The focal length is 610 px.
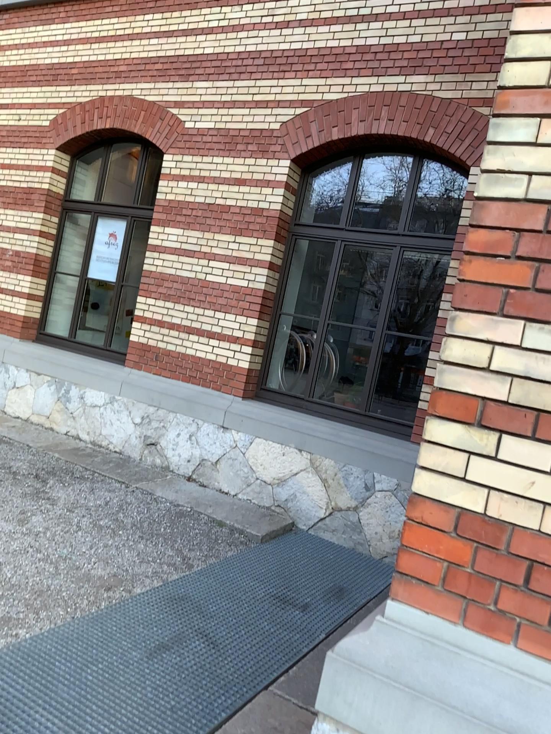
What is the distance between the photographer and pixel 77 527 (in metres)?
4.33

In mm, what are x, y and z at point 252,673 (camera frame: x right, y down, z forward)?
(-107, 1525, 2951)

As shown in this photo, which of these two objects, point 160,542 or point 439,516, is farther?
point 160,542

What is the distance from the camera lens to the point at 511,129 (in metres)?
1.52

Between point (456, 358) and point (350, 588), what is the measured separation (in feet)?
10.3

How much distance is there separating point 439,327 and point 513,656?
2.67ft

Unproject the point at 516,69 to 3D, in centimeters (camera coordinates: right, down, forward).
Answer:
(62, -74, 155)

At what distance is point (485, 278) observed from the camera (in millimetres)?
1526

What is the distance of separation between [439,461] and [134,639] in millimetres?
2190

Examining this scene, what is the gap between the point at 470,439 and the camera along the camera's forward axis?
1.52 metres

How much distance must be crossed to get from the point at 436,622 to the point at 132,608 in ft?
7.61

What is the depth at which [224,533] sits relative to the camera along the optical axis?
480cm

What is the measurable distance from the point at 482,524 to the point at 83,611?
8.25 ft

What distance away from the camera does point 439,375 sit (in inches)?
61.7

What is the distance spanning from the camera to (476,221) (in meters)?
1.54

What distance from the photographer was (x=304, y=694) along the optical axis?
282cm

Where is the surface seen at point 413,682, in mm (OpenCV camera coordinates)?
(333, 777, 1463)

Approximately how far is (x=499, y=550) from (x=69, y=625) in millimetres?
2425

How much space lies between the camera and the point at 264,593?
154 inches
